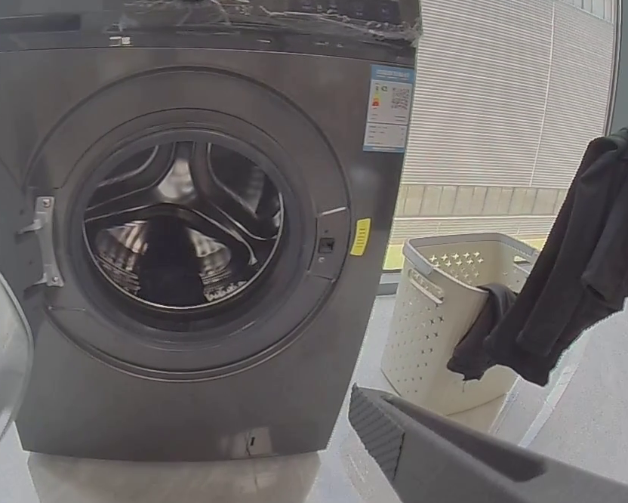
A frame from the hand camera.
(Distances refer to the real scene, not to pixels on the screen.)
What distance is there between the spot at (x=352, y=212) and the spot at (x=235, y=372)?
30.3 cm

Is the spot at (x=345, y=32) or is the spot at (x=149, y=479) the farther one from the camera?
the spot at (x=149, y=479)

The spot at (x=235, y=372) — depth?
61.2 cm

